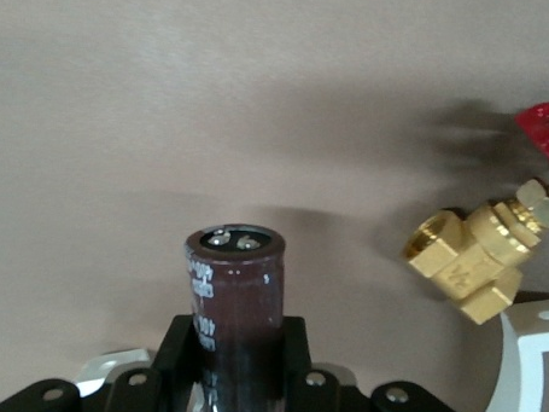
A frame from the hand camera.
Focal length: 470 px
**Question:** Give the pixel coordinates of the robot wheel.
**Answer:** There isn't a robot wheel in this view.

**Question:** From this vantage point, how far off is the surface at (303, 245)?
**Answer:** 0.191 meters

**Question:** Find a capacitor. Give the pixel, then the depth in metres.
**Answer:** (234, 335), 0.134 meters

**Question:** Work out how far the surface at (75, 56) is from the surface at (535, 76).
**Answer:** 0.177 meters

